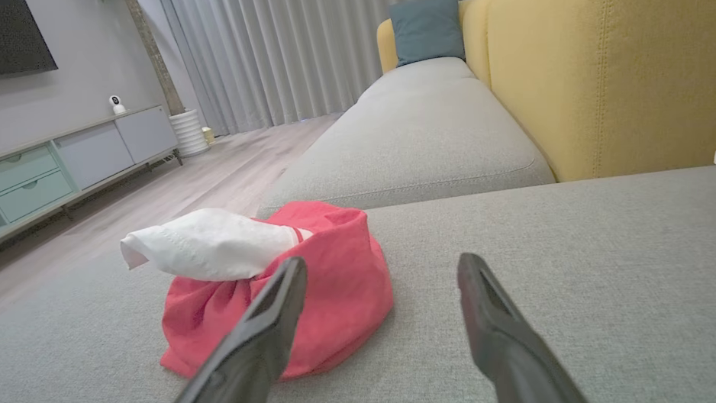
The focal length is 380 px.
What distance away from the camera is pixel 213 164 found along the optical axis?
296.9cm

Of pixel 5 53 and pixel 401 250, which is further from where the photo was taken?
pixel 5 53

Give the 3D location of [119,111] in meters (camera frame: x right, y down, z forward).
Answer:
(-1.846, -0.695, 3.052)

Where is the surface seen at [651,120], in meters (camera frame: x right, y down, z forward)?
(0.391, -0.109, 0.486)

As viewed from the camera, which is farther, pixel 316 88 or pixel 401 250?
pixel 316 88

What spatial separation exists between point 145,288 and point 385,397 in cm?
32.8

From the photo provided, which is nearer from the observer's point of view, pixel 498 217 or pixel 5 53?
pixel 498 217

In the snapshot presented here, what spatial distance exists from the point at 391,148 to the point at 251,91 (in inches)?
140.31

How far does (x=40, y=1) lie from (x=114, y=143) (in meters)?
1.107

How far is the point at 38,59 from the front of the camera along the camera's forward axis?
98.46 inches

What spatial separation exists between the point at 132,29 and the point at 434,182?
148.35 inches

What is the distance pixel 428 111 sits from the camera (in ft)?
3.246

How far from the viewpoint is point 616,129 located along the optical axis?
50.8 cm

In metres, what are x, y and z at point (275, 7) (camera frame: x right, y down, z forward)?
(-0.752, -1.768, 3.638)

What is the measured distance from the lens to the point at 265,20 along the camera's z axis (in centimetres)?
370.2

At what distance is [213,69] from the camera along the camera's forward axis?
397.6cm

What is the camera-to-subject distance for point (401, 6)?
2.686 meters

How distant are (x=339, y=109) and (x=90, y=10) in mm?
2118

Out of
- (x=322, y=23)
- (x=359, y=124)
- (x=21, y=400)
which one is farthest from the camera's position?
(x=322, y=23)

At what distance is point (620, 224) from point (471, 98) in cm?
85.7

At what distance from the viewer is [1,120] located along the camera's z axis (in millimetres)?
2314

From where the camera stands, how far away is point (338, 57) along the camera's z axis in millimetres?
3705

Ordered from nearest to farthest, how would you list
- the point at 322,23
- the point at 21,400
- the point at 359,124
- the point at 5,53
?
1. the point at 21,400
2. the point at 359,124
3. the point at 5,53
4. the point at 322,23
